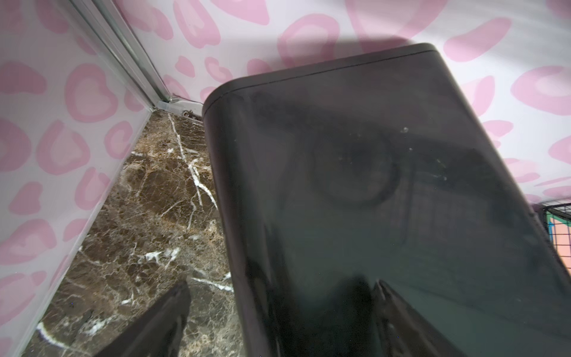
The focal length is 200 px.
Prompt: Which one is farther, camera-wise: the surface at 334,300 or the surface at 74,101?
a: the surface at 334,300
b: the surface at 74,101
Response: b

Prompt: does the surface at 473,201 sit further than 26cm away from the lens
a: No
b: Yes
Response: a

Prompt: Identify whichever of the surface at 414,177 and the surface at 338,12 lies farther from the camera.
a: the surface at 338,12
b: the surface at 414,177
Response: a

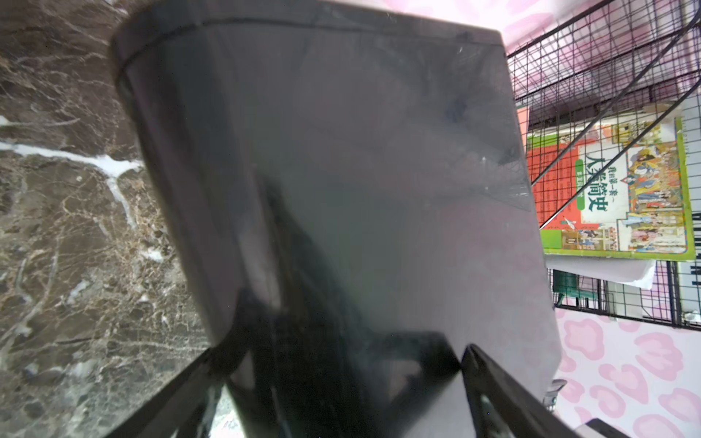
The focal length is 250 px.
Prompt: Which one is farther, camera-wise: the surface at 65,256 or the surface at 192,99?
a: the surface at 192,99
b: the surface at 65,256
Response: b

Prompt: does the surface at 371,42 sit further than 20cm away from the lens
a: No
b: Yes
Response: a

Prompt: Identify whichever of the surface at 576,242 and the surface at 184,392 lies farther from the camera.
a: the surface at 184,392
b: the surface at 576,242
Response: b

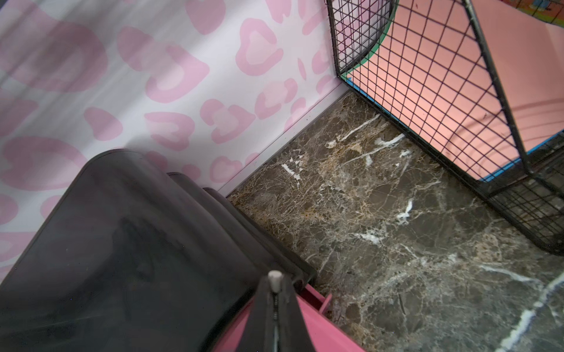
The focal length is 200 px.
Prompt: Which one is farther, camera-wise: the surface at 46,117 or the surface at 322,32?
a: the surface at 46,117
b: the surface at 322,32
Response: b

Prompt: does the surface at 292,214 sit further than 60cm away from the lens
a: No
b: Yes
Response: a

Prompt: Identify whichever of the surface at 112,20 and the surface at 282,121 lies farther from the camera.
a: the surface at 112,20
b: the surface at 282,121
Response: b

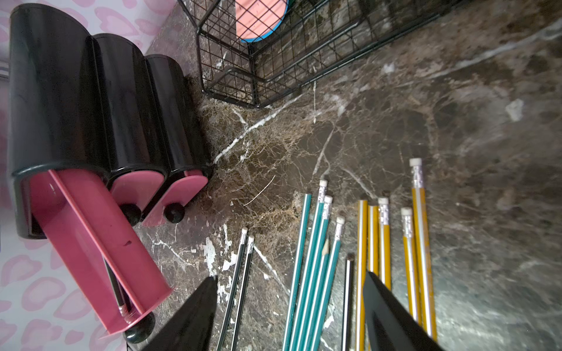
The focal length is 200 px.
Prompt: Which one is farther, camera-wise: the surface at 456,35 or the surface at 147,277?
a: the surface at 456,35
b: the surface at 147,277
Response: b

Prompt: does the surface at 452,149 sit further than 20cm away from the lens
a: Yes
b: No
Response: b

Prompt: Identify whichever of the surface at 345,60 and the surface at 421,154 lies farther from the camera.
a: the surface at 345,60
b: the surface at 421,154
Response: a

